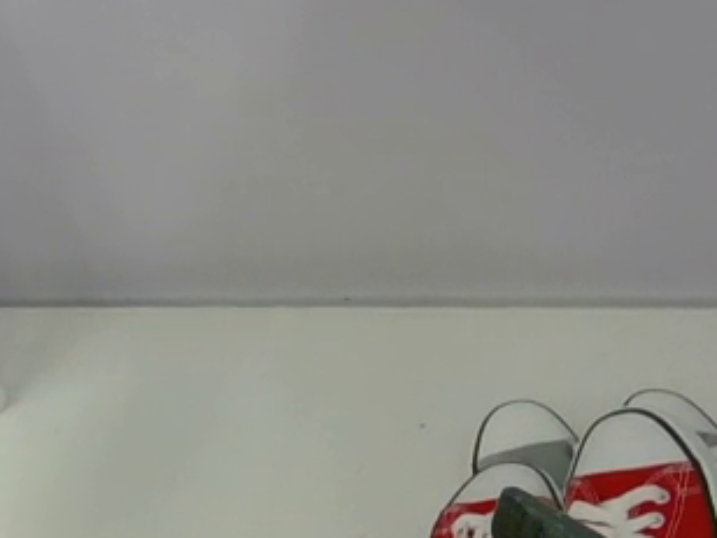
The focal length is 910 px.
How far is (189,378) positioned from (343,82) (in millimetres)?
286

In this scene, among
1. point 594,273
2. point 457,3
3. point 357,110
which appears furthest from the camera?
point 594,273

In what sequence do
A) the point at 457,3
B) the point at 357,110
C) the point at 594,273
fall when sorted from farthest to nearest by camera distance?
the point at 594,273 → the point at 357,110 → the point at 457,3

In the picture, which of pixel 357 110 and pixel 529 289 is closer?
pixel 357 110

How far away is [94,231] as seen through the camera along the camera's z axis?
0.890 meters

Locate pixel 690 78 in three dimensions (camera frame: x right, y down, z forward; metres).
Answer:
(0.254, -0.145, 0.769)

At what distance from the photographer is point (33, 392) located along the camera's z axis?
795 millimetres

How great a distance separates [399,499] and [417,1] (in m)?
0.387

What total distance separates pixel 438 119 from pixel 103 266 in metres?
0.362

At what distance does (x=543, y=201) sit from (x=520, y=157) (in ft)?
0.155

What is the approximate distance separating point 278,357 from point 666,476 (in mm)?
393

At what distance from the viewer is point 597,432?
549 mm

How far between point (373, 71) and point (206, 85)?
0.144m

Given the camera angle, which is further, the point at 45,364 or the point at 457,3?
the point at 45,364

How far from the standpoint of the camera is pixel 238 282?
907 millimetres

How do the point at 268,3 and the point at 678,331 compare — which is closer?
the point at 268,3

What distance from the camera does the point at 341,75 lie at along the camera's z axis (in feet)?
2.587

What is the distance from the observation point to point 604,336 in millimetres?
811

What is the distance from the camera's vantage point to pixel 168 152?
2.750ft

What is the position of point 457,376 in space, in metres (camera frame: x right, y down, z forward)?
(0.082, 0.091, 0.781)

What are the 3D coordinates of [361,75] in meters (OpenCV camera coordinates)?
(0.000, -0.158, 0.787)

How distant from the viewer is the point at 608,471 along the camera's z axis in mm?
524

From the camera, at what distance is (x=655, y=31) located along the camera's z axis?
753 mm
